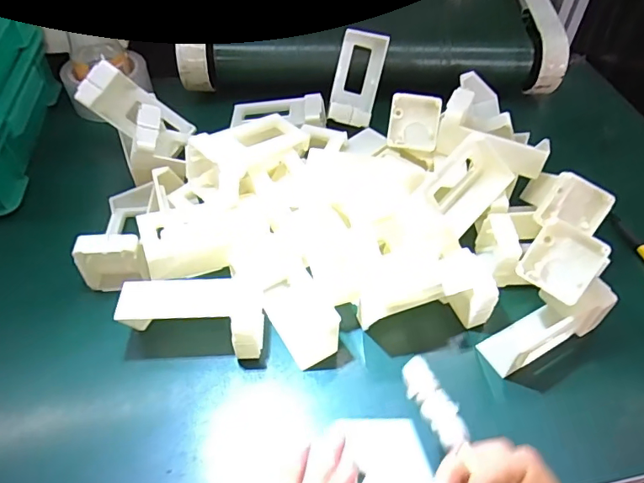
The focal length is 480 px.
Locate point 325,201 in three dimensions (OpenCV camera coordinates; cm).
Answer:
(0.4, -3.7, 45.0)

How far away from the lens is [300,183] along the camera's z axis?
45.6 cm

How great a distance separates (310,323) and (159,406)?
0.437 feet

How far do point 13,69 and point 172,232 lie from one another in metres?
0.279

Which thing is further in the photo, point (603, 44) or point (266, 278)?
point (603, 44)

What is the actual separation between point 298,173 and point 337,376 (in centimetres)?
18.8

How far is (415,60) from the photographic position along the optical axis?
58.2 cm

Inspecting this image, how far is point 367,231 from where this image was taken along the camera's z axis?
436 millimetres

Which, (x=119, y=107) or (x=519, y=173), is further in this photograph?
(x=119, y=107)

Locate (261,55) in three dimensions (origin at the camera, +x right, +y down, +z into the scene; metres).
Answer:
(-0.073, -0.228, 0.594)

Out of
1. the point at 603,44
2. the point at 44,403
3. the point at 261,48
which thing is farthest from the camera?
the point at 603,44

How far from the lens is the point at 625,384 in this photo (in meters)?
0.413

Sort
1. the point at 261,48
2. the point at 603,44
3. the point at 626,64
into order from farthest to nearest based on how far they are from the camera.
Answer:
the point at 626,64 > the point at 603,44 > the point at 261,48

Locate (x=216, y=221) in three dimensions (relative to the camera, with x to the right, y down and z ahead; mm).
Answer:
(-94, -18, 437)

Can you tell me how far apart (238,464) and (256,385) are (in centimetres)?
5.8

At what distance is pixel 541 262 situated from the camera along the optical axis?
0.378m

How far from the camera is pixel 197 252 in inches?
16.61

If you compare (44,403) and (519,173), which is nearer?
(44,403)

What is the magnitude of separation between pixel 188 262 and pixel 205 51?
28.2 cm

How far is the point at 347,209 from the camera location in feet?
1.465

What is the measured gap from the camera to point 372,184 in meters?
0.450

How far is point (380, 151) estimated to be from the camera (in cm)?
50.2

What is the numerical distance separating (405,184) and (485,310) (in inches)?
5.26
